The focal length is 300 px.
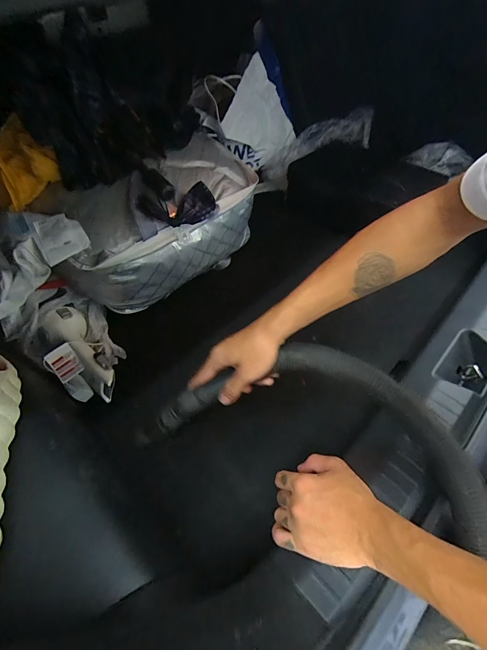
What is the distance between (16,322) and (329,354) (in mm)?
550

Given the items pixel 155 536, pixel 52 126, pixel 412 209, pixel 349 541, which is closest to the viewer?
pixel 349 541

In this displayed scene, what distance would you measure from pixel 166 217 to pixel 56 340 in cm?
31.2

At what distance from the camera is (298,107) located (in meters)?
1.00

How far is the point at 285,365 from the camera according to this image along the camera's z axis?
1.375ft

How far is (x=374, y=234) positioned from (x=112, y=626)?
0.43m

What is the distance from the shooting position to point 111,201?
579 mm

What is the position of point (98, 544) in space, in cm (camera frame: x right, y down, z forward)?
(-13.6, 20.5, 28.5)

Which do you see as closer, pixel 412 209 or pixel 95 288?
pixel 412 209

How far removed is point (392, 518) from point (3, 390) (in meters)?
0.42

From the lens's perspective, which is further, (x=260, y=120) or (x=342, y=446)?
(x=260, y=120)

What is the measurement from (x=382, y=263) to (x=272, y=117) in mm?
820

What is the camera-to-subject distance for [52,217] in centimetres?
55.4

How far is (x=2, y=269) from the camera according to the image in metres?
0.56

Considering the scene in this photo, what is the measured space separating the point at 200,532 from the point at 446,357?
46.2cm

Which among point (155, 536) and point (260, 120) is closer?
point (155, 536)

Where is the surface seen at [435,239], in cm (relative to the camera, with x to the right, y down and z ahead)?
(21.8, -9.7, 34.6)

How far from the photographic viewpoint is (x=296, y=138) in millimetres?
1021

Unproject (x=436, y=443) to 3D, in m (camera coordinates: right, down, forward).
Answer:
(0.257, 0.157, 0.406)

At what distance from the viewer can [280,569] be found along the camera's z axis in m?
0.33

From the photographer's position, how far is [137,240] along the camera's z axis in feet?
1.87

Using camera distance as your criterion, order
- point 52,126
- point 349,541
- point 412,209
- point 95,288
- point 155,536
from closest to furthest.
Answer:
point 349,541, point 412,209, point 155,536, point 52,126, point 95,288

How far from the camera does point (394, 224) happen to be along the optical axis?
354mm
